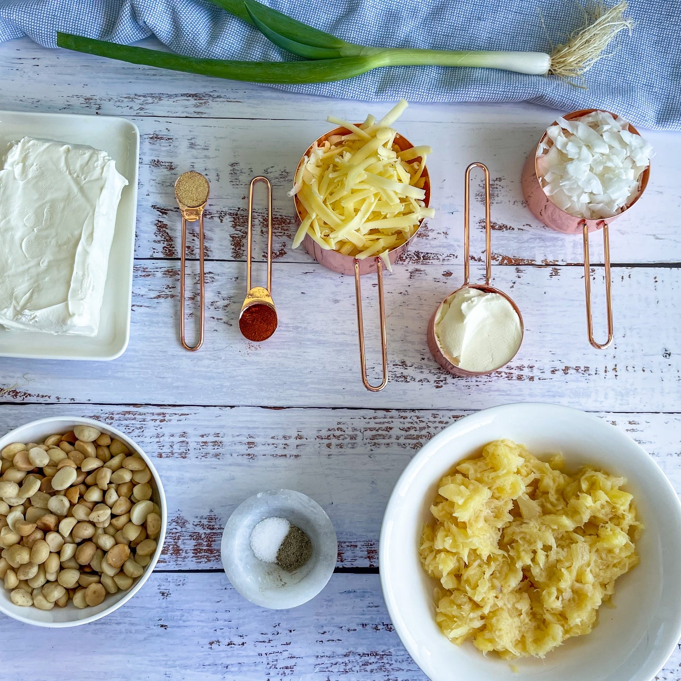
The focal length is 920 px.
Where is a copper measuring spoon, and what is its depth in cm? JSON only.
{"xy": [191, 212], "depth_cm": 62.6}
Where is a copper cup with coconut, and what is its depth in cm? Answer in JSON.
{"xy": [586, 184], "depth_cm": 60.1}
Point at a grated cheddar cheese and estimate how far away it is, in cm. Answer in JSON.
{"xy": [362, 189], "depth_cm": 58.0}
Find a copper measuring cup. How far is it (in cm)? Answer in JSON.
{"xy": [363, 263], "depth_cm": 60.5}
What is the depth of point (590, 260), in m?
0.649
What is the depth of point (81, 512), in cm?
57.7
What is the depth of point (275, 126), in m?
0.650
